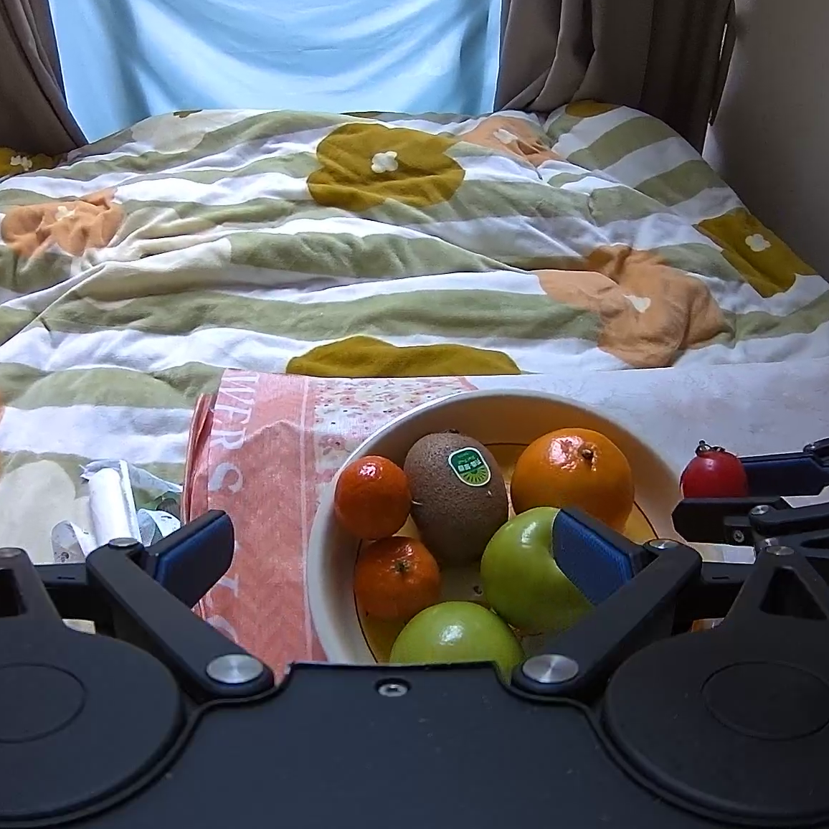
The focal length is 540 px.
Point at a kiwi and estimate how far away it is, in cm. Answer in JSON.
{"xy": [455, 496], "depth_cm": 23.7}
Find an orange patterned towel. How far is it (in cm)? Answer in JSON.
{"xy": [257, 471], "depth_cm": 29.1}
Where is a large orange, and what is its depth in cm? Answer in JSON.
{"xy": [574, 478], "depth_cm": 23.2}
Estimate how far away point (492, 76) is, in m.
1.274
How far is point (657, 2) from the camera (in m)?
0.934
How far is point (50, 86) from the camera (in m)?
0.972
